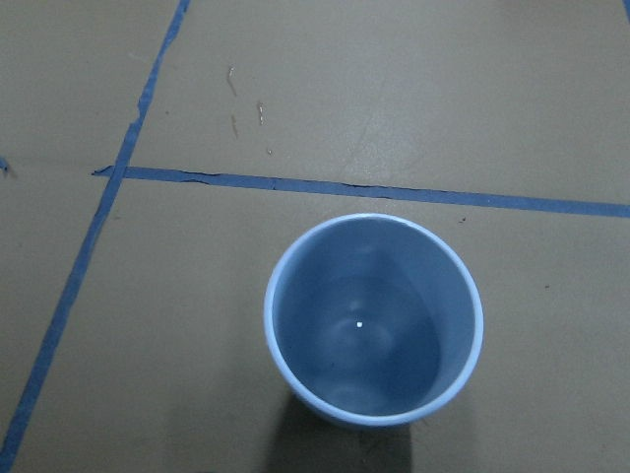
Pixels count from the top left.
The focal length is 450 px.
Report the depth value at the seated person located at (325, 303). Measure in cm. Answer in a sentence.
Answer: I don't see any seated person in this image.
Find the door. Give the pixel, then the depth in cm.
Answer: This image doesn't seem to have a door in it.
Given the cup located at (374, 320) and the spot at (395, 100), return the one farther from the camera. Answer in a sentence.
Answer: Of the cup located at (374, 320) and the spot at (395, 100), the one sitting further away is the spot at (395, 100).
